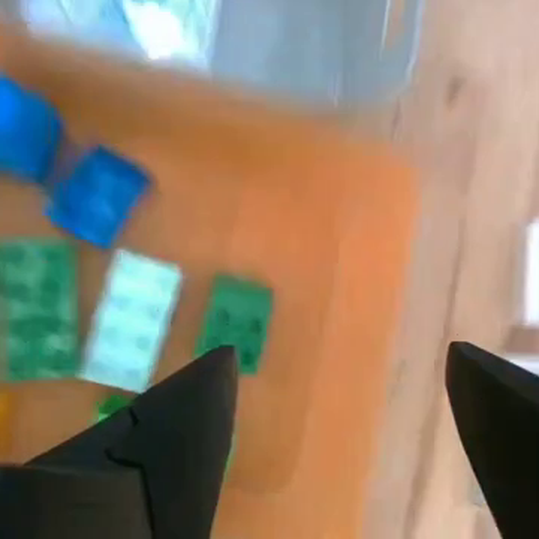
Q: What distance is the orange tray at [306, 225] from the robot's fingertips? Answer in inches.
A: roughly 6.8 inches
